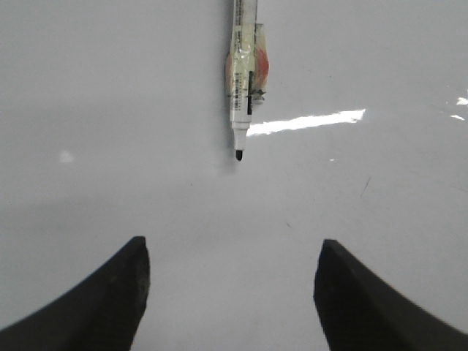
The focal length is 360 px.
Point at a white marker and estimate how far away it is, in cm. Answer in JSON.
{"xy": [243, 66], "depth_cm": 23.0}
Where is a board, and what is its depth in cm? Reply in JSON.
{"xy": [110, 110], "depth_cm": 25.2}
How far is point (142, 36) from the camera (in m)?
0.250
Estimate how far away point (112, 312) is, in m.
0.082
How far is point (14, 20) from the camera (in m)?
0.245
